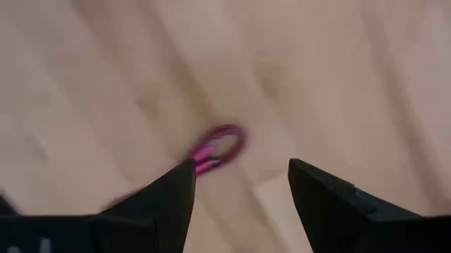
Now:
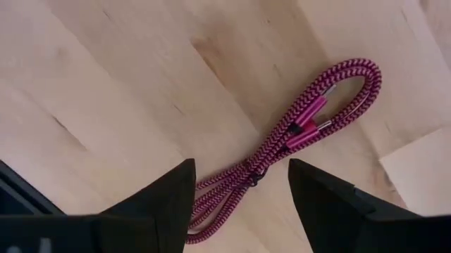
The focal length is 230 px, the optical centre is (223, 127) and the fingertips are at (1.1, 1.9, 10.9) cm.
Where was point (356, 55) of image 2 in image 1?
[236, 117]
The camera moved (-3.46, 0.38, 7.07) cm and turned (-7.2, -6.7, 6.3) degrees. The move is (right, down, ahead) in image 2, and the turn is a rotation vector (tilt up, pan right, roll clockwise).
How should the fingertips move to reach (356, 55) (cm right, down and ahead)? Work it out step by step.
Match in image 1: (236, 117)
Lens distortion: small
Without the rotation = (236, 117) rotated by (7.2, 6.7, -6.3) degrees = (261, 84)
Shift in x = 261 - 356 = -95 px
Pixels from centre = 261 - 223 = 38 px
Depth = (focal length · move right - pixels from centre · move ahead) / shift = (230 · (-3.46) - 38 · 7.07) / (-95) = (-795.8 - 268.66) / (-95) = -1064.46 / (-95) = 11.2 cm
Right of the camera = (x - centre x) · depth / focal length = (356 - 223) · 11.2 / 230 = 6.5 cm
Down from the camera = (y - centre y) · depth / focal length = (55 - 127) · 11.2 / 230 = -3.5 cm
Offset = (right, down, depth) - fingertips = (6.5, -3.5, 11.2) - (1.1, 1.9, 10.9) = (5.4, -5.4, 0.3) cm
Between the fingers? no
